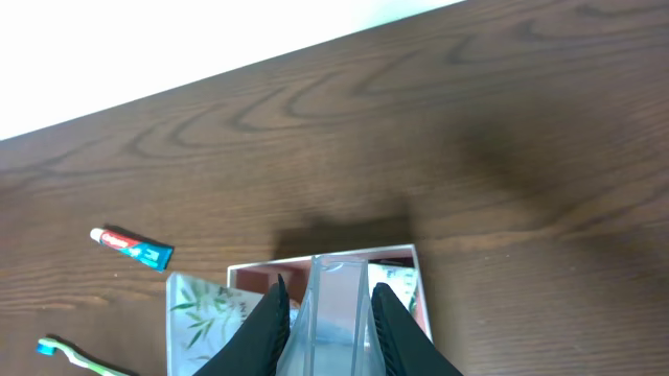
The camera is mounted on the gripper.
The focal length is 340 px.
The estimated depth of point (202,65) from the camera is 21.5 in.
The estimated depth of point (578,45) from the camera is 16.3 in.
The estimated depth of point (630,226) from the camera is 13.4 in.
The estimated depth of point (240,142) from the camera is 20.1 in.
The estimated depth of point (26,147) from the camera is 25.7 in.
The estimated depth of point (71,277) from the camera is 20.5 in.
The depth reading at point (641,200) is 13.6 in.
